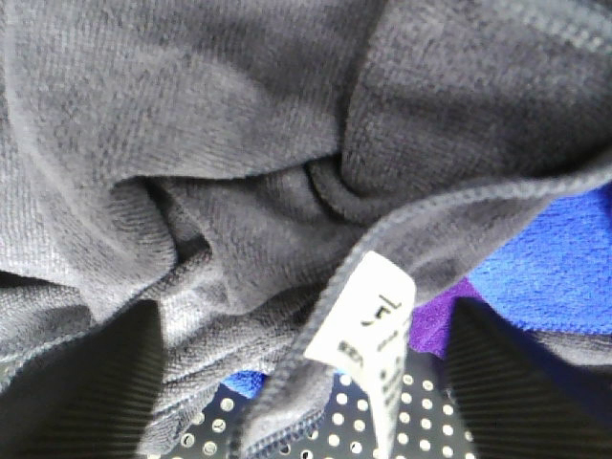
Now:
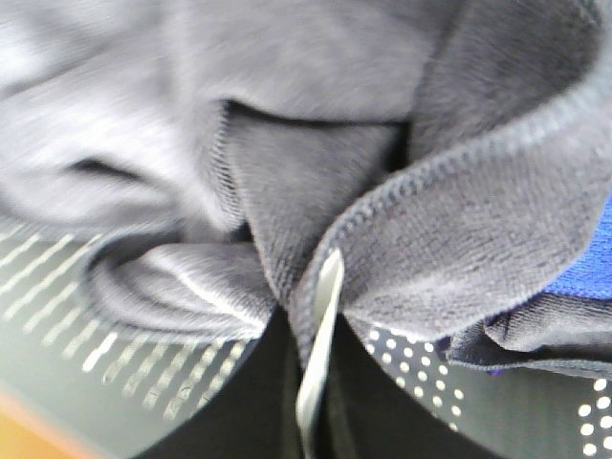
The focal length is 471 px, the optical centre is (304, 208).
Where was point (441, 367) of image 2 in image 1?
[445, 407]
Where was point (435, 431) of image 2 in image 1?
on the gripper
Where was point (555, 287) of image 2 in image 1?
[551, 326]
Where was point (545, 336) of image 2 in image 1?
hidden
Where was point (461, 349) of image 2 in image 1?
hidden
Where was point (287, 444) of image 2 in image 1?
on the gripper
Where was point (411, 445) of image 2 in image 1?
on the gripper
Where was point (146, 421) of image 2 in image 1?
out of view
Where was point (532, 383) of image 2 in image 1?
hidden
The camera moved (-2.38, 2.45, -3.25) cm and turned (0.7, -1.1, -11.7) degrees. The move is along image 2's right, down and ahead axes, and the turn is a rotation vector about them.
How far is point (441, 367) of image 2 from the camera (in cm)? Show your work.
Match in image 1: (445, 407)
Lens distortion: small
Without the rotation = (445, 407) rotated by (-0.7, 1.1, 11.7) degrees = (411, 441)
Disparity in y = 441 - 367 = 74 px
Pixels from centre = 441 - 208 = 233 px
Depth = (focal length · move down - pixels from centre · move ahead) / disparity = (471 · 2.45 - 233 · (-3.25)) / 74 = (1153.95 - (-757.25)) / 74 = 1911.2 / 74 = 25.8 cm
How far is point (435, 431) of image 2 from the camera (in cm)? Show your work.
Match in image 1: it moves with the camera, so can't triangulate
Depth by eye ≈ 6.5 cm
